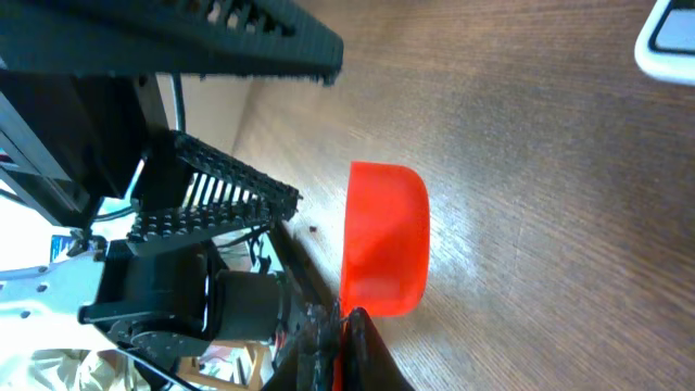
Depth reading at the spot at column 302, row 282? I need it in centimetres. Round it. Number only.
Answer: 34
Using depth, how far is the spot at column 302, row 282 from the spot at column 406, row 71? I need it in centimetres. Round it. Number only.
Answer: 21
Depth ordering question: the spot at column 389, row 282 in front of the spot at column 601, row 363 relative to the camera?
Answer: Yep.
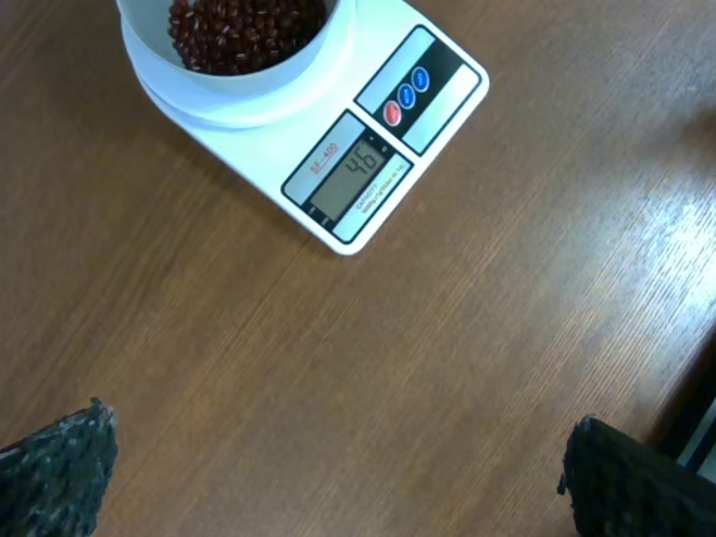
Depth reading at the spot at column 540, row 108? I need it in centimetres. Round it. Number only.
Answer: 33
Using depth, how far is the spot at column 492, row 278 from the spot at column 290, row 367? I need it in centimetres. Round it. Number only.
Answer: 14
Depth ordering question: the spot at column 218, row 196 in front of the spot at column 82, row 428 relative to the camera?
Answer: Nope.
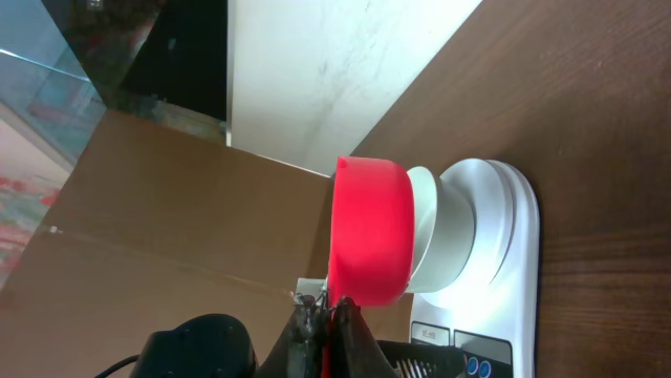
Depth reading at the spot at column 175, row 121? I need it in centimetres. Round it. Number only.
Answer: 113
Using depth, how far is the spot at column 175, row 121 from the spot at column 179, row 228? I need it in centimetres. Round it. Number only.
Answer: 37
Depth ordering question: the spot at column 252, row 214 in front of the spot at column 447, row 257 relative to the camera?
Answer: Nope.
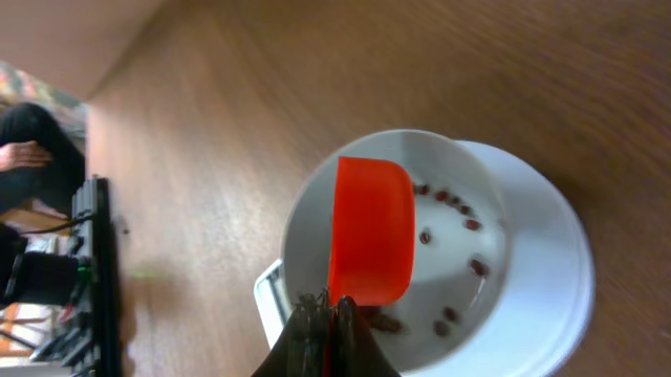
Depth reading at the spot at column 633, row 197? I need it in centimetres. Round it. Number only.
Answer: 18
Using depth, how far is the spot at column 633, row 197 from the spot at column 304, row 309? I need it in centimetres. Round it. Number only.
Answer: 20
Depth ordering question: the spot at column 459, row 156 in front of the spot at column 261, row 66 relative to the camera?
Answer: Yep.
